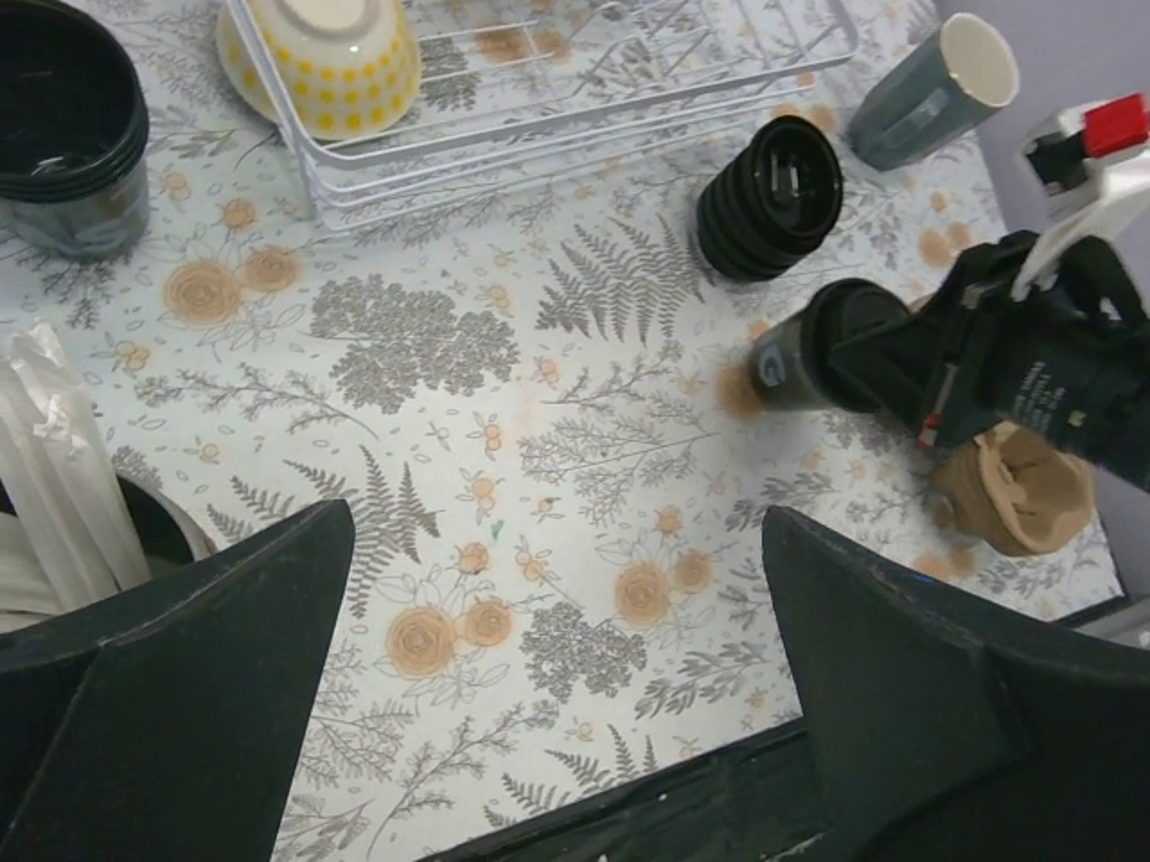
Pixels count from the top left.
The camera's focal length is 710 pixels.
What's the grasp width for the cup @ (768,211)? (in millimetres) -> 117 mm
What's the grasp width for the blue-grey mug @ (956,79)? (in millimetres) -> 77 mm
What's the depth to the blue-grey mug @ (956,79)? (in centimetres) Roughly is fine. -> 53 cm
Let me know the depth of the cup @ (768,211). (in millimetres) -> 482 mm
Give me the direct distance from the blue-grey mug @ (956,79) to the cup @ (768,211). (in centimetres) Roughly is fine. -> 21 cm
